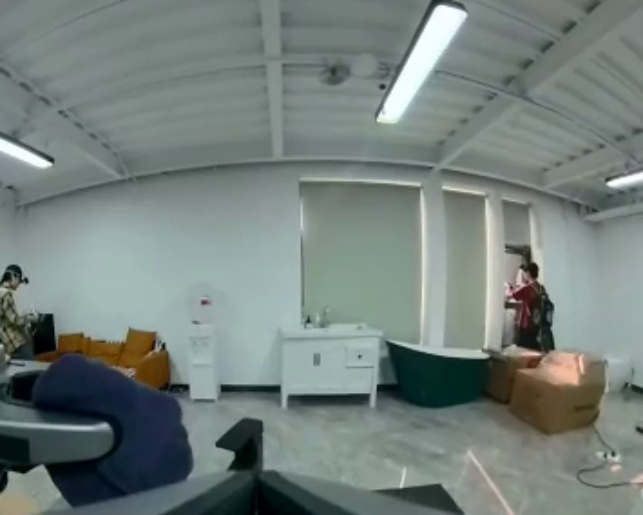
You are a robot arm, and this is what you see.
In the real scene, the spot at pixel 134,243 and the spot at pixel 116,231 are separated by 0.32 m, point to point.
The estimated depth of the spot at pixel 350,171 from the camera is 3.43 m.
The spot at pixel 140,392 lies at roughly 0.14 m from the camera.
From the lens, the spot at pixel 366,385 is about 2.58 m away.
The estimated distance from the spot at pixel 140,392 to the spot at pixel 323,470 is 1.81 m.
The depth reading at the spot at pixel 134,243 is 2.85 m.
